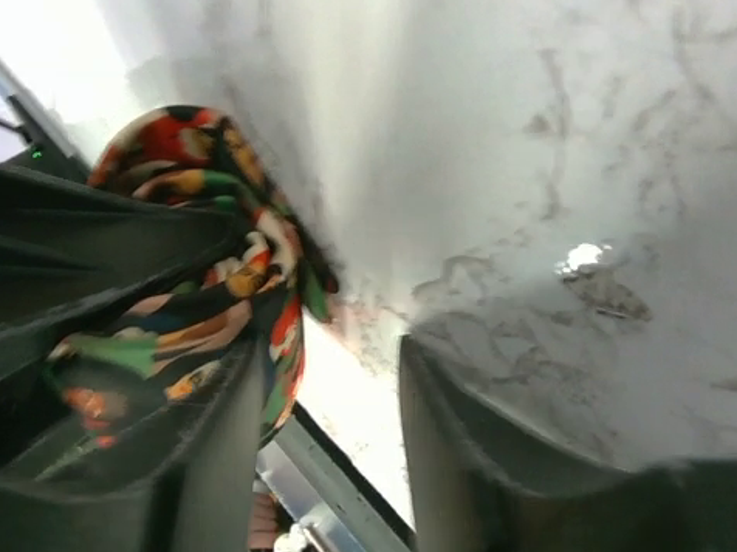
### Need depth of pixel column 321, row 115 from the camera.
~4.6 in

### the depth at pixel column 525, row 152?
~3.2 in

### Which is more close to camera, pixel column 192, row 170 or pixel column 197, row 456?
pixel column 197, row 456

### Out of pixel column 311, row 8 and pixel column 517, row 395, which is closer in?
pixel column 311, row 8

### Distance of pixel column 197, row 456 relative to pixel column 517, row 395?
~2.6 in

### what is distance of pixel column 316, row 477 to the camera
~15.6 in

